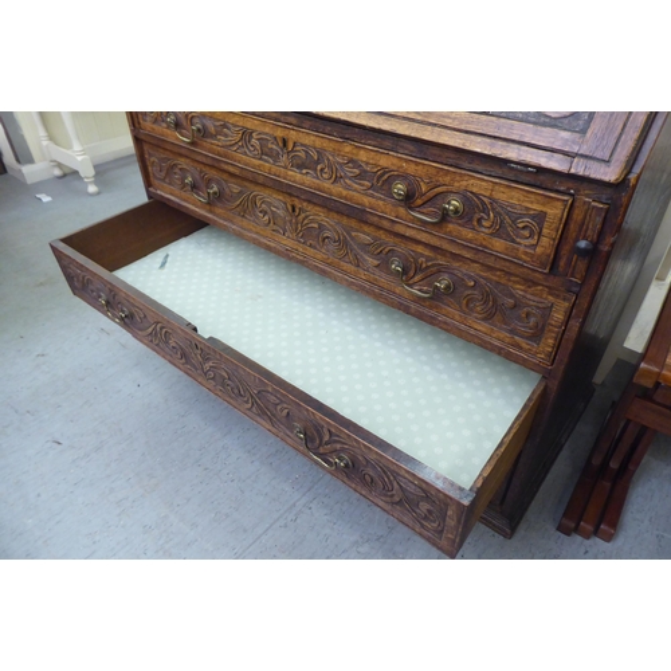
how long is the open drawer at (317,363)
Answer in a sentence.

It comes to about 82.6 centimetres.

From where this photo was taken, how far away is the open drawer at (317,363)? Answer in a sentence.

The depth is 126.8 centimetres.

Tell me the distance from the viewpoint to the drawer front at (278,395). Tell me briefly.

111.8 centimetres.

